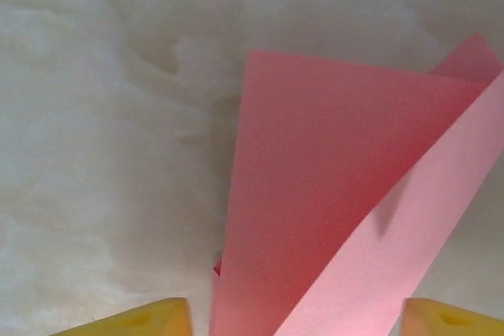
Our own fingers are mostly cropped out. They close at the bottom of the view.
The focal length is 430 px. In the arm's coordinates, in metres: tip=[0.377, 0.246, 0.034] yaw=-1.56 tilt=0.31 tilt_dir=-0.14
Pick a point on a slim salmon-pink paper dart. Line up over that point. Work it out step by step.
Slim salmon-pink paper dart: at (305, 177)
Going straight down, the gripper lands at: (296, 314)
Offset right in the image ≈ 0.003 m
Offset up in the image ≈ 0.029 m
Image right, in the arm's axes = (cos(yaw), sin(yaw)) = (cos(-1.56), sin(-1.56)) = (0.011, -1.000)
Image up, in the arm's axes = (-sin(yaw), cos(yaw)) = (1.000, 0.011)
Move = offset right × image right + offset up × image up = 0.003 × (0.011, -1.000) + 0.029 × (1.000, 0.011) = (0.029, -0.003) m
Goal = tip + move = (0.377, 0.246) + (0.029, -0.003) = (0.406, 0.243) m
Length of the move = √(0.029² + (-0.003)²) = 0.029 m
Lined up already (within 0.02 m)? 0.029 ≥ 0.02, so no
